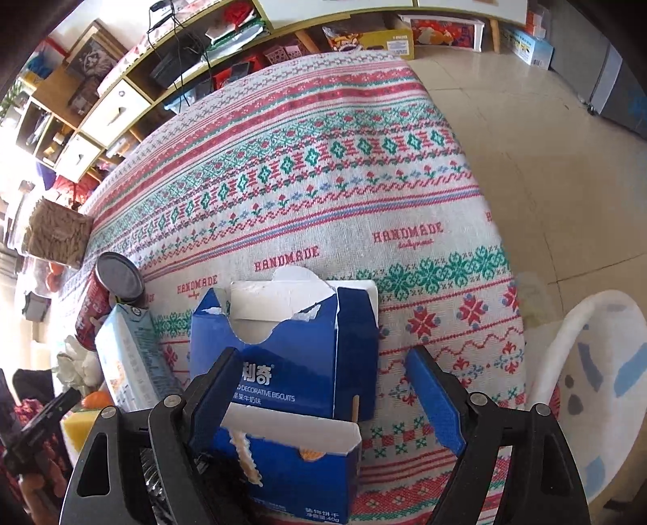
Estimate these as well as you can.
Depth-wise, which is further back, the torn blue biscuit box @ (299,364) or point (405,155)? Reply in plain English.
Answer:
Point (405,155), it's more distant.
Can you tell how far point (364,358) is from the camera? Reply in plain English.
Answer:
Roughly 10.8 cm.
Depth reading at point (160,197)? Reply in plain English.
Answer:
Around 19.2 cm.
